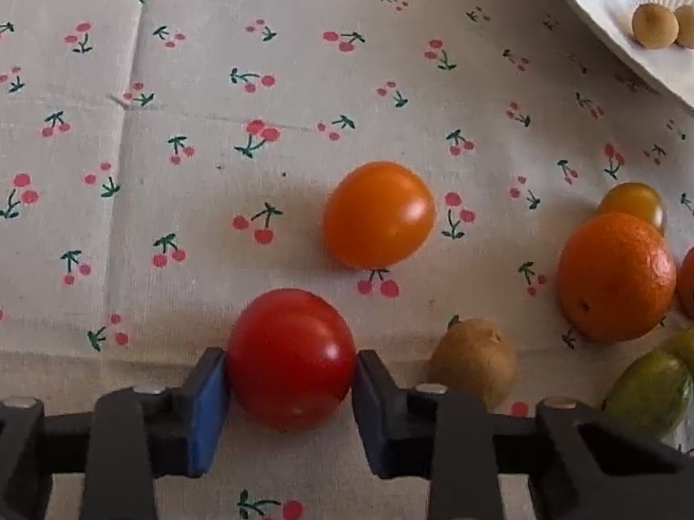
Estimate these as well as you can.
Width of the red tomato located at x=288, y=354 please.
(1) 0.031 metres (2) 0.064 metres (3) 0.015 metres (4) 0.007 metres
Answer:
(1)
